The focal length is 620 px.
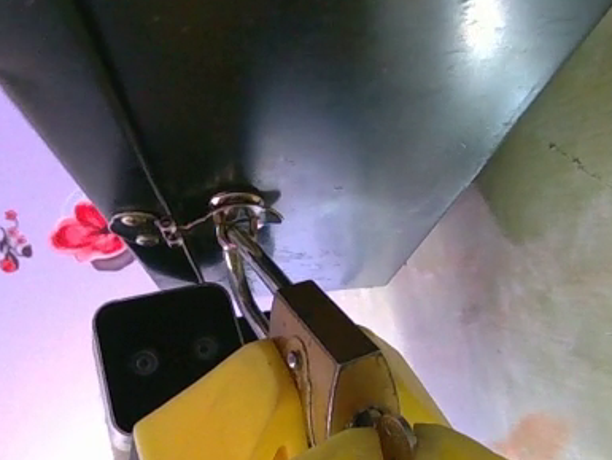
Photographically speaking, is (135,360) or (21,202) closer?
(135,360)

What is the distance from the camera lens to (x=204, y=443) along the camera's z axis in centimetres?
10.7

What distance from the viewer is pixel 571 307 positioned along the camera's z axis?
0.176 metres

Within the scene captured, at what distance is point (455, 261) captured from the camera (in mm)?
261

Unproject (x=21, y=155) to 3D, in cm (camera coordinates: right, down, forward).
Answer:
(-32.4, -8.6, 75.1)

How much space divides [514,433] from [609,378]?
3.51 inches

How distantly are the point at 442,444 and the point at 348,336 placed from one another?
2.1 cm

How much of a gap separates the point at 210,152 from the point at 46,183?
0.689m

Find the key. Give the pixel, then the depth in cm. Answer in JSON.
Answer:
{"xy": [391, 454], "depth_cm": 8.2}

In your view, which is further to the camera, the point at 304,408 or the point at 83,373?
the point at 83,373

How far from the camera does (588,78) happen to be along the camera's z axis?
5.54 inches

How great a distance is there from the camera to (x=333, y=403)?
0.290ft

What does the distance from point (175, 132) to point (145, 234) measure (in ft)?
0.146

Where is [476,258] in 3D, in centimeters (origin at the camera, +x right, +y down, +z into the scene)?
(6.7, 1.1, 23.8)

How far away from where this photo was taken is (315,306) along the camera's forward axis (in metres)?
0.102

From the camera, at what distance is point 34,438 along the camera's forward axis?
2.358ft

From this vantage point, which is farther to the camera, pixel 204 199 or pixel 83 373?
pixel 83 373

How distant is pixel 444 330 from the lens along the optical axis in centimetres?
30.0

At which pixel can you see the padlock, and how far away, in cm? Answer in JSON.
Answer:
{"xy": [328, 349], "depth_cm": 9.0}
